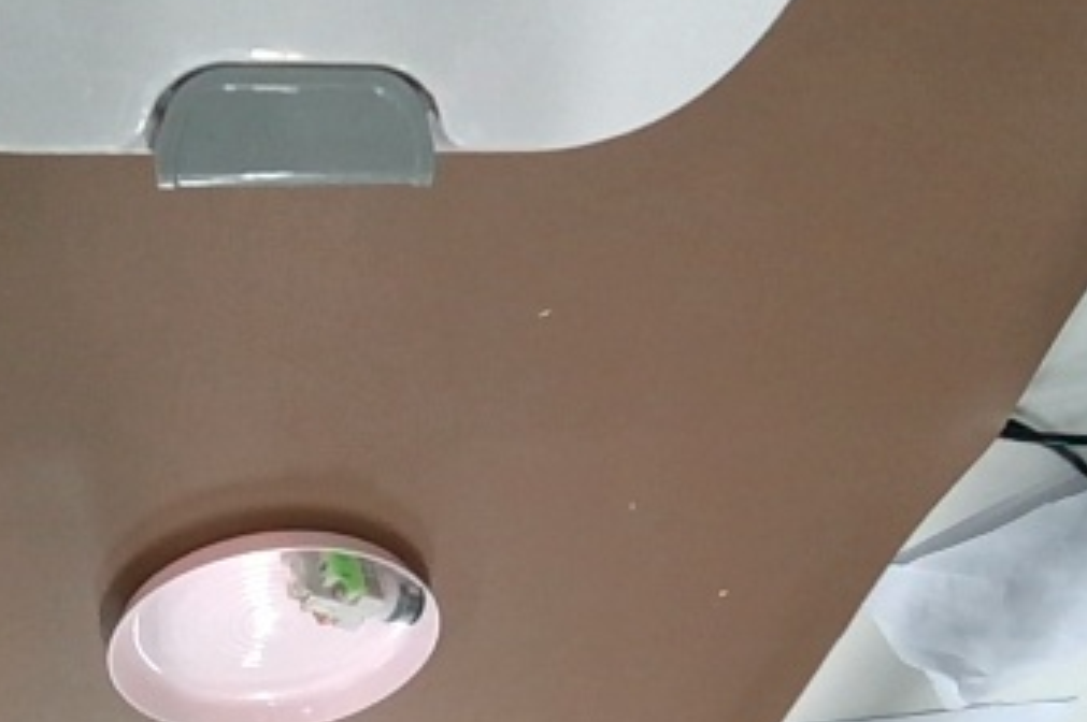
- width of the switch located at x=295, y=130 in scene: 2.6 cm
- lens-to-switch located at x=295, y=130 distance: 27.9 cm
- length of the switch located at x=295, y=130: 6.1 cm
